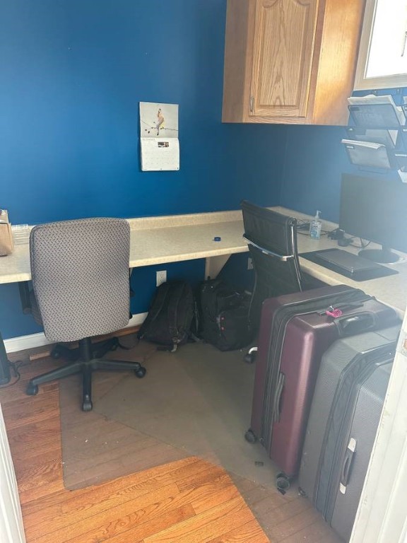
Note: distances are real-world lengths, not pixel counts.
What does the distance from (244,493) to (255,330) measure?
1249 mm

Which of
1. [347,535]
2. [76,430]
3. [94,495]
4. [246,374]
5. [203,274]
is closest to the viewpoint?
[347,535]

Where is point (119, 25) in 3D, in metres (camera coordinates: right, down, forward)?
(-0.48, -1.42, 2.23)

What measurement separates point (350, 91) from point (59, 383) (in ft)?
7.82

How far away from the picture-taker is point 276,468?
1.76 m

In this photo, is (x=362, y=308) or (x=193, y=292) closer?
(x=362, y=308)

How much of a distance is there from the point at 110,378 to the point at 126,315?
52 centimetres

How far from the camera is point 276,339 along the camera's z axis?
1.58 meters

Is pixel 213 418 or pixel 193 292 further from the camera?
pixel 193 292

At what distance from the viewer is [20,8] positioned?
6.54 feet

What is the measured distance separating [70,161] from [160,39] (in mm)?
924

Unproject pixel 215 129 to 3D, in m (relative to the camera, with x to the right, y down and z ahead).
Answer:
(0.08, -1.00, 2.72)

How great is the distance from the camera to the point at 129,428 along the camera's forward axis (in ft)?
6.45

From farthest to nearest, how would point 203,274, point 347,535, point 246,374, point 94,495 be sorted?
point 203,274, point 246,374, point 94,495, point 347,535

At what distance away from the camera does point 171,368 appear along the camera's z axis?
2.46 m

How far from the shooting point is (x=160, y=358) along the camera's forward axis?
2.56m

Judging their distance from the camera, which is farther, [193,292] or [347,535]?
[193,292]

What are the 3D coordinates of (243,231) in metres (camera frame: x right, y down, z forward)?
(0.28, -0.28, 2.71)

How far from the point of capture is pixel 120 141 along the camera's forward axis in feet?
8.00

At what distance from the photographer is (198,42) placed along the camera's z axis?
8.12ft

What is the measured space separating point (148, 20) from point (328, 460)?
2.48 metres

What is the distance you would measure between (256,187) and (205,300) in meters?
0.99

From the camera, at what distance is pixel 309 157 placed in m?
2.79
